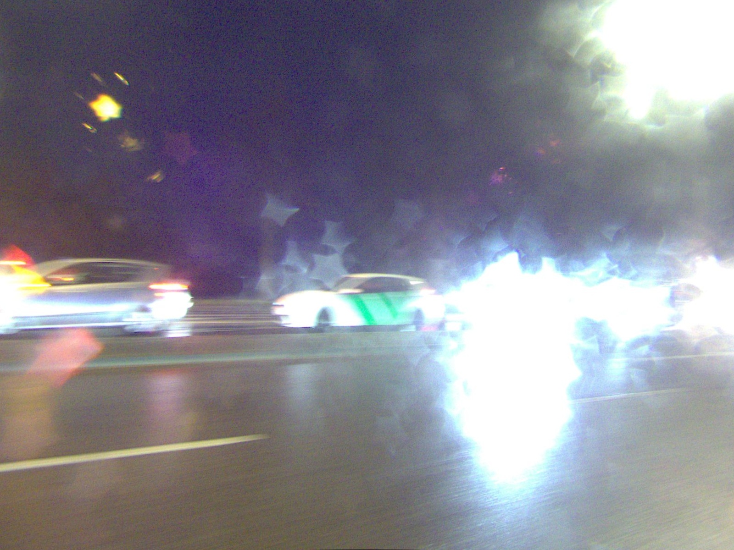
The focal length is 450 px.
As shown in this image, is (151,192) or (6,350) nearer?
(6,350)

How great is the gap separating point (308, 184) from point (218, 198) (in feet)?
17.9

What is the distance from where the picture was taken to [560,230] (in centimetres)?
4452

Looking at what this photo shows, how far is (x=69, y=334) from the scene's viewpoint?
850cm

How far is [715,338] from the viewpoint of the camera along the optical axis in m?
11.6

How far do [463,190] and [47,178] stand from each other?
30793mm

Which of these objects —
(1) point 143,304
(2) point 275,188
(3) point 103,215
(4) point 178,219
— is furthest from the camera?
(4) point 178,219

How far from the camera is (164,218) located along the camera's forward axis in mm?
49355

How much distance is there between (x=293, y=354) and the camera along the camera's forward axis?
7669 millimetres

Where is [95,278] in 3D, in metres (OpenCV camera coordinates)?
(-5.51, 0.07, 9.21)

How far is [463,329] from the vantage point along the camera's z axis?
1035 centimetres

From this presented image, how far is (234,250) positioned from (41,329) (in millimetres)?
26113

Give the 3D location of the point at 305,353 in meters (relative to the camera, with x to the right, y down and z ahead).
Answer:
(-1.05, 1.30, 7.74)

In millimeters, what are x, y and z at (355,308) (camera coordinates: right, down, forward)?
(-273, 790, 10984)

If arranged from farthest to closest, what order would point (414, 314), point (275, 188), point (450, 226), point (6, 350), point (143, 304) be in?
point (450, 226)
point (275, 188)
point (414, 314)
point (143, 304)
point (6, 350)

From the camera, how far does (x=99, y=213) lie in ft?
109

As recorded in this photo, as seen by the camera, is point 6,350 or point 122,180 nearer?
point 6,350

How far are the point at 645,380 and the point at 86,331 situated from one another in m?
10.2

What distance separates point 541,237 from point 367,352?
38387 mm

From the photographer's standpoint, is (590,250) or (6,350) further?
(590,250)

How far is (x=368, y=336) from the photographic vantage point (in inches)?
354

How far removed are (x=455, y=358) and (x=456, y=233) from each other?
22.4 m

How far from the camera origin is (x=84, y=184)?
106 feet
